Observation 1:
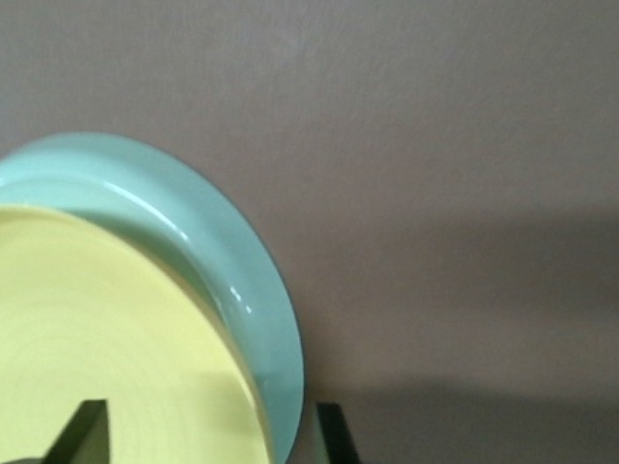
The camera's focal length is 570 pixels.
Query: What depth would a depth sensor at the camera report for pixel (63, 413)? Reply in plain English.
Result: 8.8 inches.
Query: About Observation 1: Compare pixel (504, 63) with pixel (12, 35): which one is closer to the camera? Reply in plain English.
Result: Should be pixel (504, 63).
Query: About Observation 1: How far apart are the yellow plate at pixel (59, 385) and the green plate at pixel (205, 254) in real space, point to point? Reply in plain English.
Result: approx 3.4 inches
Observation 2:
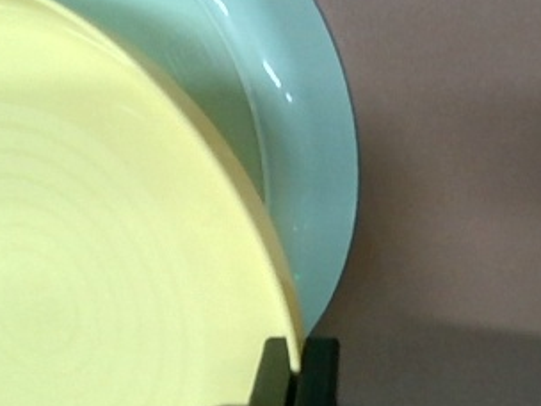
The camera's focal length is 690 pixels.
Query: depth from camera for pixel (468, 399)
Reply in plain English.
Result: Pixel (468, 399) sits about 7.5 inches away.
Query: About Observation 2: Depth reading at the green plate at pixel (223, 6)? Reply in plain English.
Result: Close to 6.8 inches.
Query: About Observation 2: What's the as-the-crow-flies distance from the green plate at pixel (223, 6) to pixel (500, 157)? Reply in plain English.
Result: 3.1 inches or so.
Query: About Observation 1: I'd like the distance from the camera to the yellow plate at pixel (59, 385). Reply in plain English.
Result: 8.7 inches, roughly.
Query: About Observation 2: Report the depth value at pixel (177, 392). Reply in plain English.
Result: Roughly 7.6 inches.
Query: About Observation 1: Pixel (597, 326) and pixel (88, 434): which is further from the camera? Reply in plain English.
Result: Pixel (597, 326) lies farther out.
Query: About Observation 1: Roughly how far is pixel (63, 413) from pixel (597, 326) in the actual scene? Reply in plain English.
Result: 7.9 inches
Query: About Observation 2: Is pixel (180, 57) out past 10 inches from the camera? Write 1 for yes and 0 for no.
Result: 0
